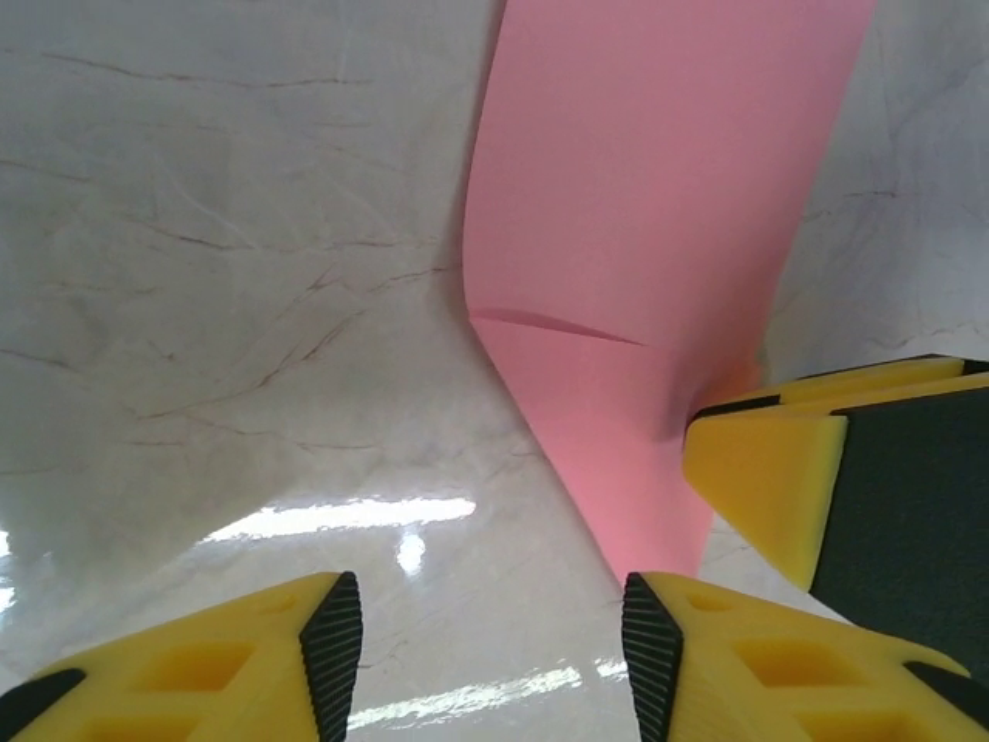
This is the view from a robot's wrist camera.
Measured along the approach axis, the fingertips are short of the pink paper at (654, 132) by 7.2 centimetres.
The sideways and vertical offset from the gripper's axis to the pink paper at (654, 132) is 3.6 centimetres to the right and 6.2 centimetres up.
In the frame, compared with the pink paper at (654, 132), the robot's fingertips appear lower.
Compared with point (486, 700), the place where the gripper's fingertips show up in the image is higher.
